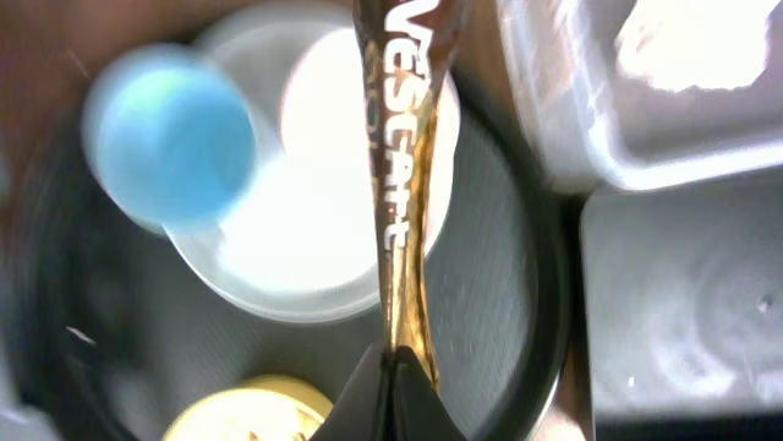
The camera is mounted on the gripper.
In the photo, the blue cup is found to the left of the gripper.
Aiming the end effector at the blue cup requires, in the camera image, a move up.
